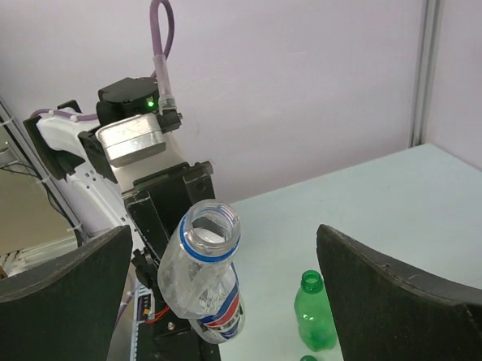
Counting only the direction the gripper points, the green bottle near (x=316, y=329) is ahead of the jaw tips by 2.4 in.
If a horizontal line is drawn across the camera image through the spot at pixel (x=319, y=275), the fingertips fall above it.
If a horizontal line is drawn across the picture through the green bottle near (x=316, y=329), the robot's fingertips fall above it.
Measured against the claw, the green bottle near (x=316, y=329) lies right.
